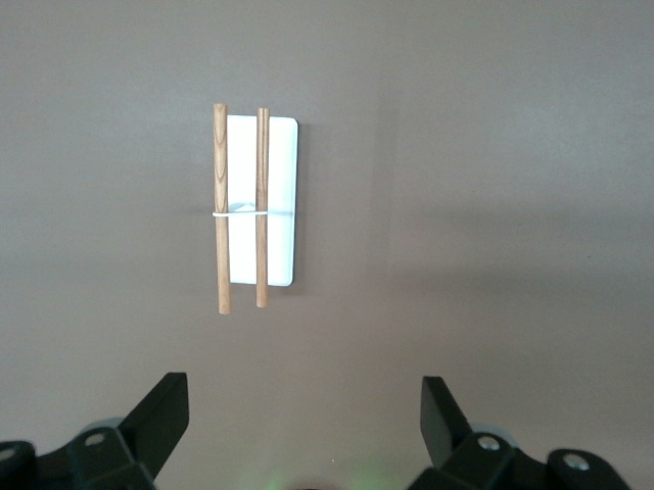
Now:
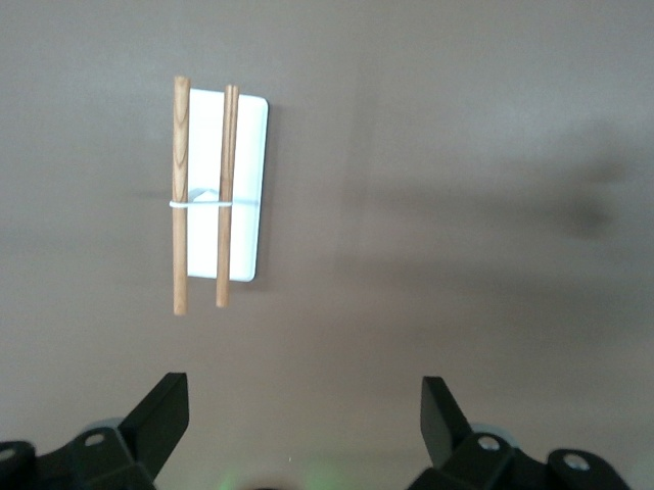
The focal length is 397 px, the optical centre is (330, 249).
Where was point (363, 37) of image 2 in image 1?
[381, 55]
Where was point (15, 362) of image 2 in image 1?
[87, 365]
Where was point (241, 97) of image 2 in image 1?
[272, 118]
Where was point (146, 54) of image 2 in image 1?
[191, 88]
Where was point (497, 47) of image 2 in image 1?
[510, 52]
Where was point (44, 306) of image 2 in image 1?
[110, 314]
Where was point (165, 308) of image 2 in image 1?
[212, 312]
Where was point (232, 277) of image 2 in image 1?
[271, 281]
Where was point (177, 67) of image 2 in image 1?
[217, 97]
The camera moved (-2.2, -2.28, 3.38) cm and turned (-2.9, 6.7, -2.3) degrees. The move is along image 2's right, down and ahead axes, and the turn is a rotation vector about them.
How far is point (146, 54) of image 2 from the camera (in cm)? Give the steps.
In image 1: (191, 88)
Lens distortion: small
With the camera's turn undone = (191, 88) rotated by (2.9, -6.7, 2.3) degrees = (140, 48)
Shift in x = 140 - 146 = -6 px, too small to triangulate
Estimated depth: about 47.1 cm
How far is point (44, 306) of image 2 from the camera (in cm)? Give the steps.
In image 1: (110, 314)
Lens distortion: small
With the camera's turn undone = (110, 314) rotated by (2.9, -6.7, 2.3) degrees = (44, 287)
Shift in y = 287 - 306 = -19 px
Pixels from centre = 287 - 249 = 38 px
Depth = (focal length * move down - pixels from centre * move ahead) / shift = (397 * (-2.28) - 38 * 3.38) / (-19) = (-905.16 - 128.44) / (-19) = -1033.6 / (-19) = 54.4 cm
